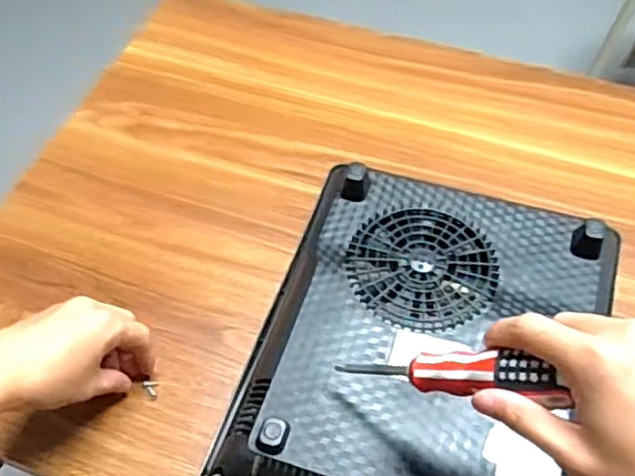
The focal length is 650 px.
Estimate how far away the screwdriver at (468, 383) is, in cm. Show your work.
Opposite edges: (338, 365), (570, 393)
Real span across the view ≈ 13.9 cm
Apparent span = √((570 - 338)² + (393 - 365)²) = 234 px
Depth = focal length · real span / apparent span = 650 · 13.9 / 234 = 38.6 cm
